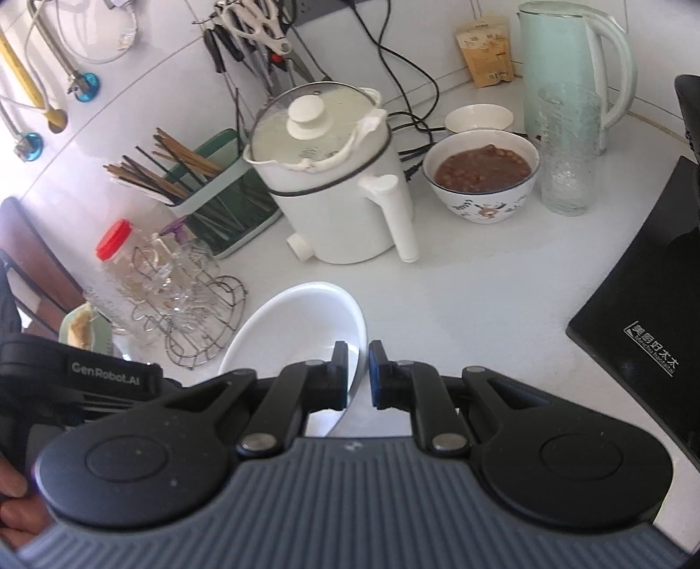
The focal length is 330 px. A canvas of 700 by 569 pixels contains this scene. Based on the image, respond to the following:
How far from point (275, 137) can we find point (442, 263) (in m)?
0.253

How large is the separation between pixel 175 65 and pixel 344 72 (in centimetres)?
32.9

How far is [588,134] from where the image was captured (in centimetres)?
26.7

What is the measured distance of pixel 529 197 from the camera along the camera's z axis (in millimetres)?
395

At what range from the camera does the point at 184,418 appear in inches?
2.29

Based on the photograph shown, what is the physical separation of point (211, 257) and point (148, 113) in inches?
11.56

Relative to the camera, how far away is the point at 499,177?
368 millimetres

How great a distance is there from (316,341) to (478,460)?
0.149 m

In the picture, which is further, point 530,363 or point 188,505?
point 530,363

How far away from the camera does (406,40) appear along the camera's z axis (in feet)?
1.867

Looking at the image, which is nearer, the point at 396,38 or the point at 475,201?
the point at 475,201

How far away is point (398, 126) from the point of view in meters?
0.630

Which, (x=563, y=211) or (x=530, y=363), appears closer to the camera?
(x=530, y=363)

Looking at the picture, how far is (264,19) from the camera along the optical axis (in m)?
0.348

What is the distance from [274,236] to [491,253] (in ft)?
1.148

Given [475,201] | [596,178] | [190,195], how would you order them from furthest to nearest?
[190,195] → [596,178] → [475,201]

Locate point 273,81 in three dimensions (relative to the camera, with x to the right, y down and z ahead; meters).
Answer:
(-0.125, -0.289, 0.425)

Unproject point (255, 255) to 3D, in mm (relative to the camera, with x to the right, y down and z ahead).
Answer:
(-168, -24, 525)

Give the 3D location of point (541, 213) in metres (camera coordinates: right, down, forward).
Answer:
(0.246, -0.074, 0.372)

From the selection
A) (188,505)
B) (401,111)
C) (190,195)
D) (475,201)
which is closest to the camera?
(188,505)

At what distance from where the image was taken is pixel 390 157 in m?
0.356

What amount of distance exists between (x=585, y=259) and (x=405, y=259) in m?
0.220

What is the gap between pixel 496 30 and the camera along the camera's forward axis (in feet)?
1.848
